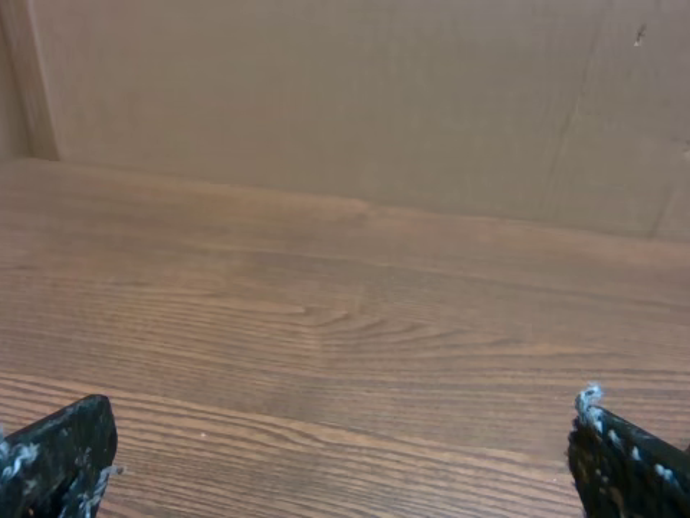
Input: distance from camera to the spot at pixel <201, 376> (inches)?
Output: 13.1 in
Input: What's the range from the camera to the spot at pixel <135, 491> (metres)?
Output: 0.256 m
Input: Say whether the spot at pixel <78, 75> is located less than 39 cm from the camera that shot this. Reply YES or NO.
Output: NO
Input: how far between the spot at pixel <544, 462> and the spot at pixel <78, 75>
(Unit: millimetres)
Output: 685 mm
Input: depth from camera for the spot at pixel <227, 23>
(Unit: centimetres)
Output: 55.3 cm
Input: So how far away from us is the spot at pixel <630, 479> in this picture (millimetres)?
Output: 76 mm
